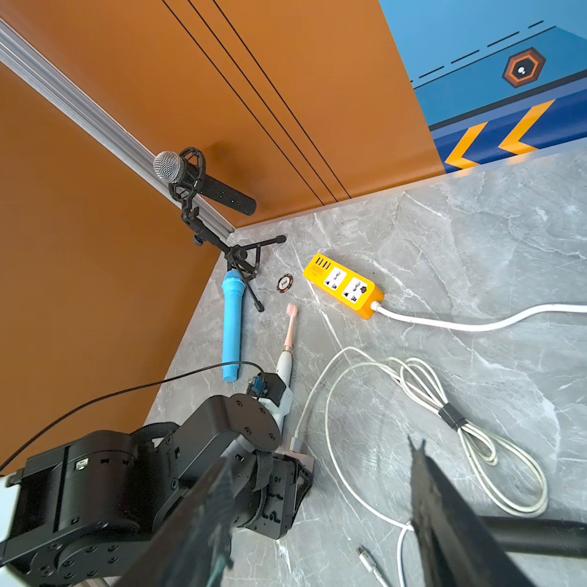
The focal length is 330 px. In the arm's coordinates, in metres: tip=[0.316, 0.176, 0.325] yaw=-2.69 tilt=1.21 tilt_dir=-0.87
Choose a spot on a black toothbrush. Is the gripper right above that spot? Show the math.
Black toothbrush: at (533, 536)
Spot straight below the gripper: (511, 536)
Error right in the image ≈ 0.017 m
Error up in the image ≈ 0.000 m
Image right, in the arm's axes = (cos(yaw), sin(yaw)) = (cos(-2.69), sin(-2.69)) = (-0.900, -0.436)
Image up, in the arm's axes = (-sin(yaw), cos(yaw)) = (0.436, -0.900)
Move = error right × image right + error up × image up = 0.017 × (-0.900, -0.436) + 0.000 × (0.436, -0.900) = (-0.015, -0.007) m
New position = tip + move = (0.316, 0.176) + (-0.015, -0.007) = (0.301, 0.169) m
Distance to move = √((-0.015)² + (-0.007)²) = 0.017 m
Lined up (within 0.02 m)? 0.017 < 0.02, so yes
